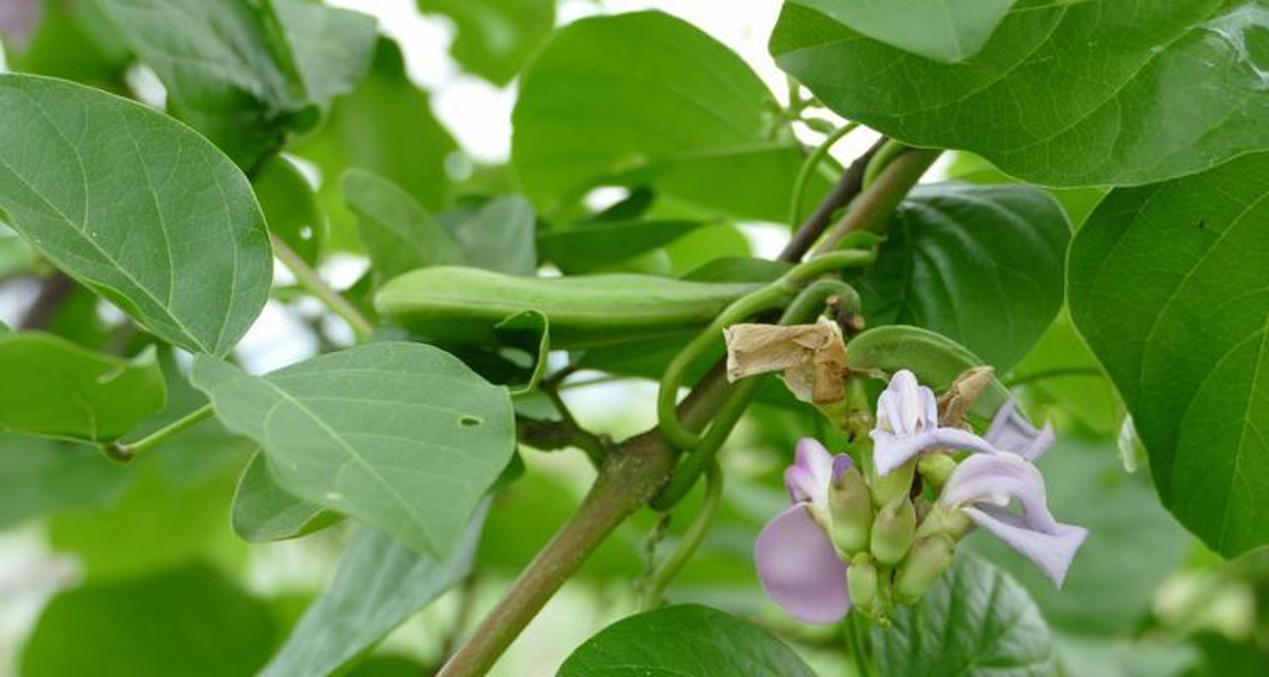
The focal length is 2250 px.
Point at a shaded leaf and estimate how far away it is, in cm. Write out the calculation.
Pixel: (376, 434)
Opposite edges: (193, 379), (505, 464)
Size in the image = sqrt((505 - 193)^2 + (464 - 379)^2) = 323 px
True size: about 6.5 cm
Depth = focal length * true size / size in the image = 2250 * 6.5 / 323 = 45.3 cm
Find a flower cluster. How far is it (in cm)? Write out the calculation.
Pixel: (907, 510)
Opposite edges: (758, 561), (1053, 439)
Size in the image = sqrt((1053 - 758)^2 + (561 - 439)^2) = 319 px
True size: about 6.9 cm
Depth = focal length * true size / size in the image = 2250 * 6.9 / 319 = 48.7 cm
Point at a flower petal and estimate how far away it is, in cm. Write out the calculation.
Pixel: (1032, 540)
Opposite edges: (965, 508), (1073, 557)
Size in the image = sqrt((1073 - 965)^2 + (557 - 508)^2) = 119 px
True size: about 2.5 cm
Depth = focal length * true size / size in the image = 2250 * 2.5 / 119 = 47.3 cm
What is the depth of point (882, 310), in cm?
61.3
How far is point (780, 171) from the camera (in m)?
0.75
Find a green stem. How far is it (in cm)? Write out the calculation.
Pixel: (686, 540)
Opposite edges: (647, 610), (721, 469)
Size in the image = sqrt((721 - 647)^2 + (610 - 469)^2) = 159 px
True size: about 4.1 cm
Depth = focal length * true size / size in the image = 2250 * 4.1 / 159 = 58.0 cm
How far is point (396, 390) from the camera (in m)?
0.47
